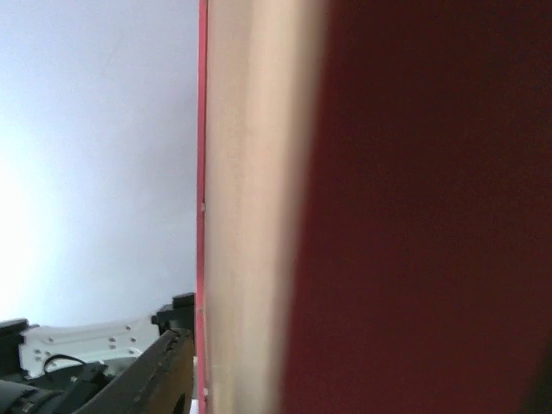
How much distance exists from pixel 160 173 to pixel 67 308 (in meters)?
0.26

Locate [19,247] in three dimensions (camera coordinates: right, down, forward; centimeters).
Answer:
(-37.6, 5.9, 55.3)

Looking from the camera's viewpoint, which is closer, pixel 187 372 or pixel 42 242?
pixel 187 372

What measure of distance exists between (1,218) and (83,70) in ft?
0.80

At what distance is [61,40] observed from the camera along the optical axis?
492mm

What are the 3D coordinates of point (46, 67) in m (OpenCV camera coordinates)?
(-0.300, -0.182, 0.498)

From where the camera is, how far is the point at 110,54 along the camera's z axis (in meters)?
0.50

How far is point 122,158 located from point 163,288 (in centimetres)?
20.7

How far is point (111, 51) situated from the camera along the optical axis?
502mm

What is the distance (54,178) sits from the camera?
535 millimetres

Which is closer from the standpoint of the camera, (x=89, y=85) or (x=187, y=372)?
(x=187, y=372)

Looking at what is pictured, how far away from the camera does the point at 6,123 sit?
0.51 metres

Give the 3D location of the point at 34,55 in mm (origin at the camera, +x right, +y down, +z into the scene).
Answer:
(-312, -196, 492)

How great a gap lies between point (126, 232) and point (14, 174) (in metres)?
0.17

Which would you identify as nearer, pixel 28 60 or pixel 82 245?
pixel 28 60

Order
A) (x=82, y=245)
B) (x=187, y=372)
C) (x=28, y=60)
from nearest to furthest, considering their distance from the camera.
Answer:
1. (x=187, y=372)
2. (x=28, y=60)
3. (x=82, y=245)

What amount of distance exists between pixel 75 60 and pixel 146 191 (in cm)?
19.3

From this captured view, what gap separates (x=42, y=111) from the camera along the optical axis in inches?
20.10

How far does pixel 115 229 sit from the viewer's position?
0.56 meters

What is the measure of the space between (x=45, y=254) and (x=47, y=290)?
0.192ft

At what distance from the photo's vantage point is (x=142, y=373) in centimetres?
6.8

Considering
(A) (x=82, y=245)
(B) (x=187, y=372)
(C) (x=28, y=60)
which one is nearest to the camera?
(B) (x=187, y=372)

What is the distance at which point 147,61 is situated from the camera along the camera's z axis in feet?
1.67
